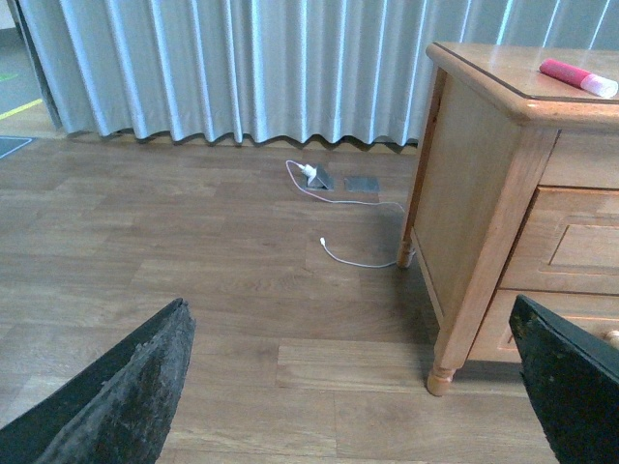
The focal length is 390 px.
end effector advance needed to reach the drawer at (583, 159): 31.8 cm
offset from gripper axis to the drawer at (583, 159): right 28.6 cm, down 6.4 cm
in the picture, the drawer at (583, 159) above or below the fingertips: above
